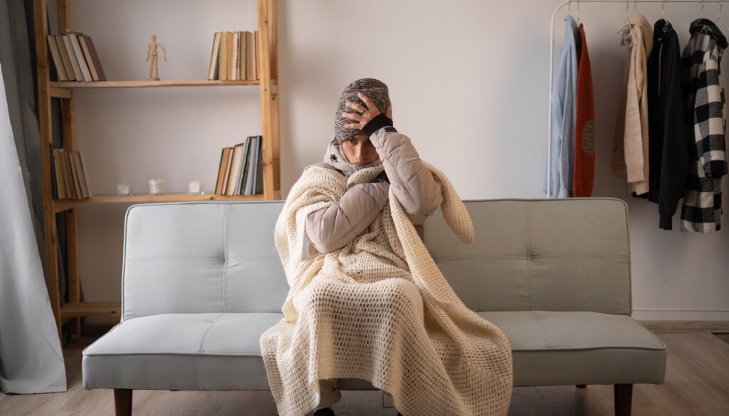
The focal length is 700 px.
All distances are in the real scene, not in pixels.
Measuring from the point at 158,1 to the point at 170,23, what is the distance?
0.12 meters

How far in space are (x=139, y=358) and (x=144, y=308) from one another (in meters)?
0.41

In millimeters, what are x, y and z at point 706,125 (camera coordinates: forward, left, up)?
(3119, -1523, 366)

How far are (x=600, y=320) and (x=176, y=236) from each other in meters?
1.48

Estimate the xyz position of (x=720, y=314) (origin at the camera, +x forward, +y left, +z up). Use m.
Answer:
(3.56, -1.80, -0.54)

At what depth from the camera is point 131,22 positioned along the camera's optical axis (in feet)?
11.1

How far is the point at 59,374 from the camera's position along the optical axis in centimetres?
275

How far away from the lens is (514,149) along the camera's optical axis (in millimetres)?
3461

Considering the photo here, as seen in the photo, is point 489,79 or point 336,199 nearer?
point 336,199

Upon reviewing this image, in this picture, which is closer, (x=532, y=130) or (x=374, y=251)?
(x=374, y=251)

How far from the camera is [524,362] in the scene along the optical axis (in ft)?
6.77

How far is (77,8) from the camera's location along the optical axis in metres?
3.37

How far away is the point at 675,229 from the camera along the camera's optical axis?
11.5ft

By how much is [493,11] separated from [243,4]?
1.20 m

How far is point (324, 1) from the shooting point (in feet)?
11.1

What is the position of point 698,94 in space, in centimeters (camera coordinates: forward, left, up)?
(314, -150, 51)

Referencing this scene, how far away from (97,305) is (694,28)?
3069 millimetres

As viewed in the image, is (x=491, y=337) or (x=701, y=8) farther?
(x=701, y=8)

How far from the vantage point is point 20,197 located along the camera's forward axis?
2689 millimetres

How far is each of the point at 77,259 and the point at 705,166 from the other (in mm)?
2997

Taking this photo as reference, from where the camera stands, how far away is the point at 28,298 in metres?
2.73
